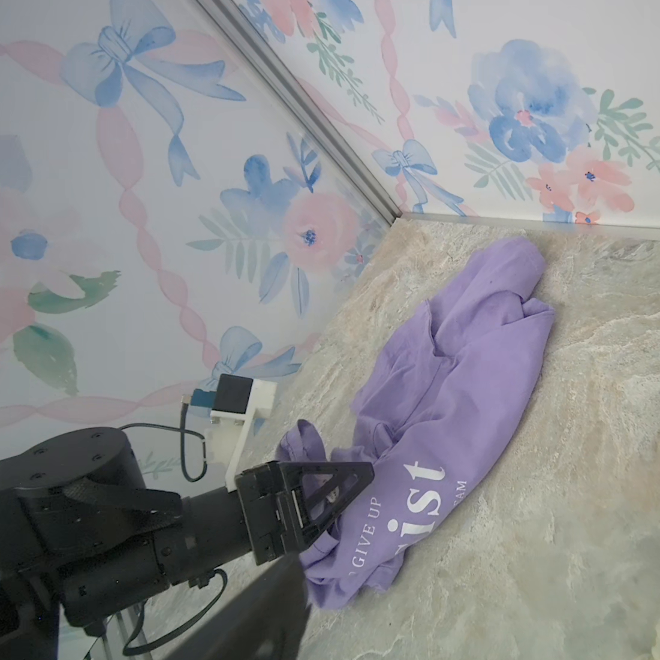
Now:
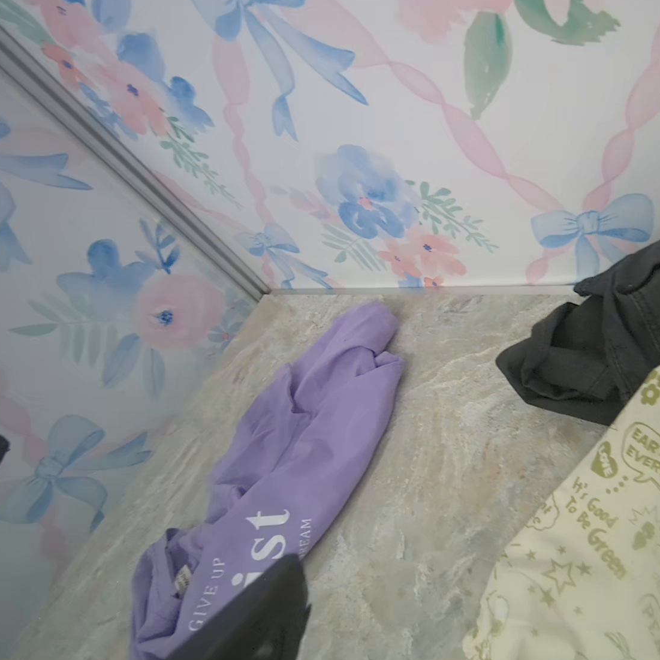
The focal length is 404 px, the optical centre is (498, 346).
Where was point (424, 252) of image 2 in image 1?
[585, 181]
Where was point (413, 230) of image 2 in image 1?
[577, 153]
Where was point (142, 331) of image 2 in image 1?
[290, 250]
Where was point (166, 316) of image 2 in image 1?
[309, 236]
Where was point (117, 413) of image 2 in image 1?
[271, 328]
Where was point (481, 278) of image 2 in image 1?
[650, 218]
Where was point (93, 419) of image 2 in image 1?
[252, 331]
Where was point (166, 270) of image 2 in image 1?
[309, 188]
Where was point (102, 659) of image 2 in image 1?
hidden
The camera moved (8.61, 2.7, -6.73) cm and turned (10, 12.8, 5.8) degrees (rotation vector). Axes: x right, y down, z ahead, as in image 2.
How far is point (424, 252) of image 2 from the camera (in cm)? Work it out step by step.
Same point in image 1: (585, 181)
Lens distortion: small, but non-square pixels can throw off triangulation
Depth by eye ≈ 60.2 cm
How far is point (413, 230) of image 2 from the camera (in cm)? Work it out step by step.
Same point in image 1: (577, 153)
Lens distortion: small, but non-square pixels can throw off triangulation
Depth by eye ≈ 57.4 cm
